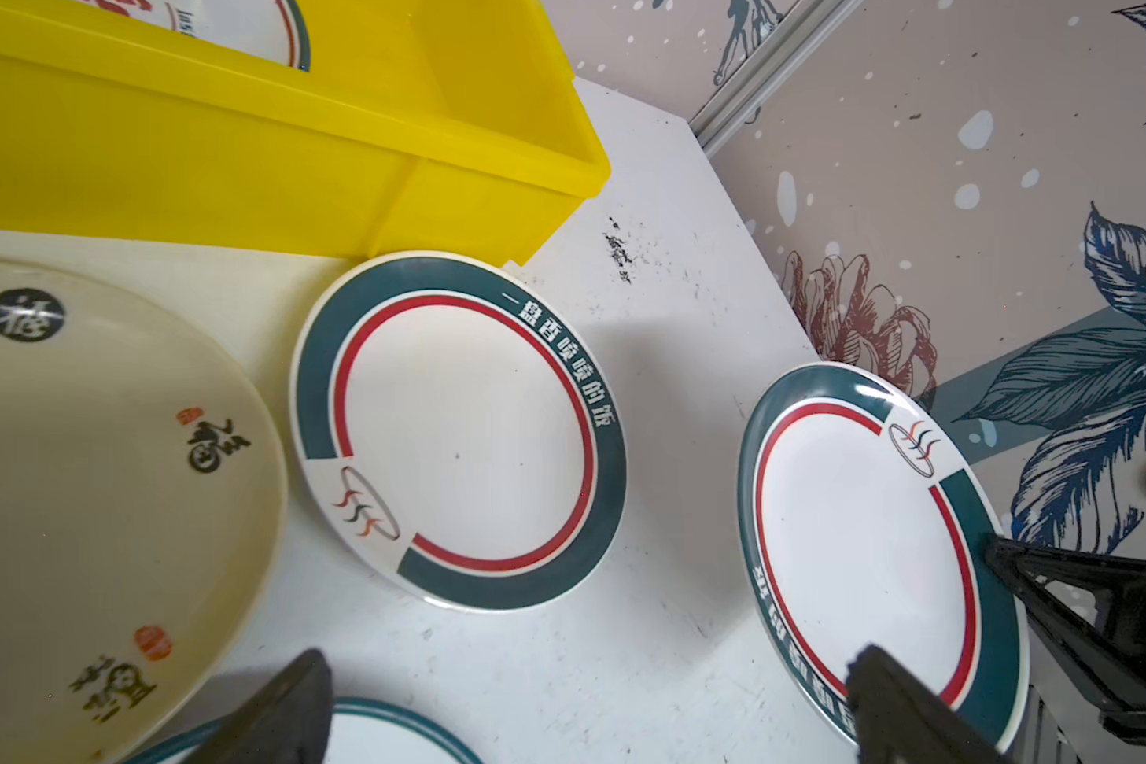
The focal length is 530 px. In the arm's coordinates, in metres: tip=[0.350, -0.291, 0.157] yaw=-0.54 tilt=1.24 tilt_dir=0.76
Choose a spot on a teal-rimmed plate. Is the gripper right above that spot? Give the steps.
Teal-rimmed plate: at (458, 428)
Spot straight below the gripper: (345, 750)
Offset right in the picture ≈ 0.023 m
Offset up in the picture ≈ 0.128 m
Picture right, in the arm's axes = (cos(yaw), sin(yaw)) = (cos(-0.54), sin(-0.54)) = (0.858, -0.514)
Picture up, in the arm's axes = (-sin(yaw), cos(yaw)) = (0.514, 0.858)
Move = offset right × picture right + offset up × picture up = 0.023 × (0.858, -0.514) + 0.128 × (0.514, 0.858) = (0.086, 0.098) m
Goal = tip + move = (0.350, -0.291) + (0.086, 0.098) = (0.436, -0.193) m
Distance to move = √(0.086² + 0.098²) = 0.130 m
Lined up (within 0.02 m)? 0.130 ≥ 0.02, so no
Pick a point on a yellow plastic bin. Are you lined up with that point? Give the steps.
Yellow plastic bin: at (27, 113)
Spot straight below the gripper: (345, 750)
Offset right in the picture ≈ -0.146 m
Offset up in the picture ≈ 0.136 m
Picture right, in the arm's axes = (cos(yaw), sin(yaw)) = (cos(-0.54), sin(-0.54)) = (0.858, -0.514)
Picture up, in the arm's axes = (-sin(yaw), cos(yaw)) = (0.514, 0.858)
Move = offset right × picture right + offset up × picture up = -0.146 × (0.858, -0.514) + 0.136 × (0.514, 0.858) = (-0.055, 0.192) m
Goal = tip + move = (0.350, -0.291) + (-0.055, 0.192) = (0.295, -0.099) m
Distance to move = √((-0.055)² + 0.192²) = 0.200 m
Lined up (within 0.02 m)? 0.200 ≥ 0.02, so no
